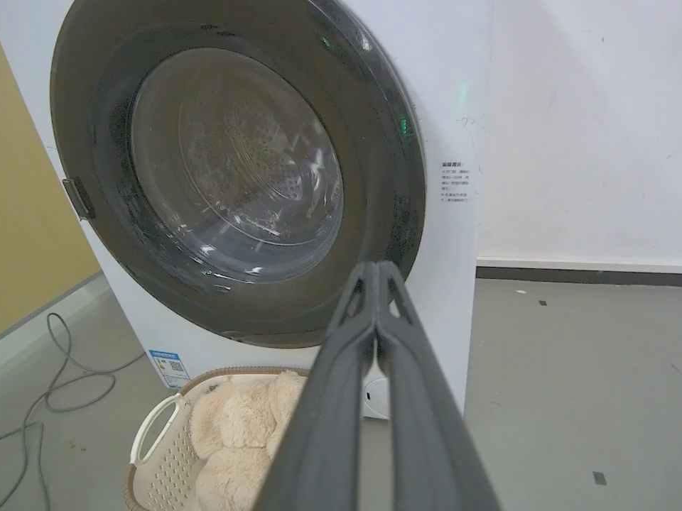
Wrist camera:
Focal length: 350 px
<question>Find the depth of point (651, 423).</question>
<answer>The camera is 56.2 cm from point (651, 423).</answer>
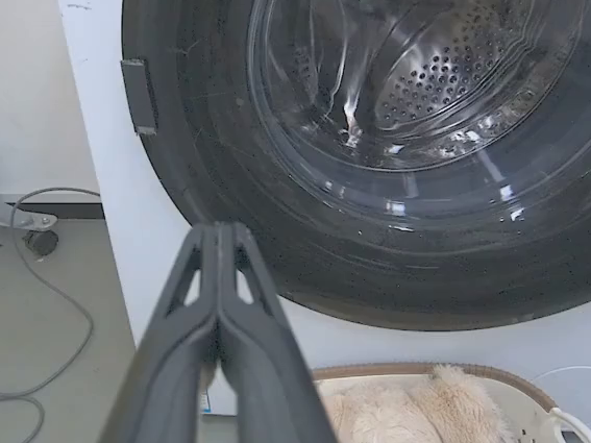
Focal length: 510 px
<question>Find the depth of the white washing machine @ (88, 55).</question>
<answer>The camera is 40.8 cm from the white washing machine @ (88, 55).</answer>
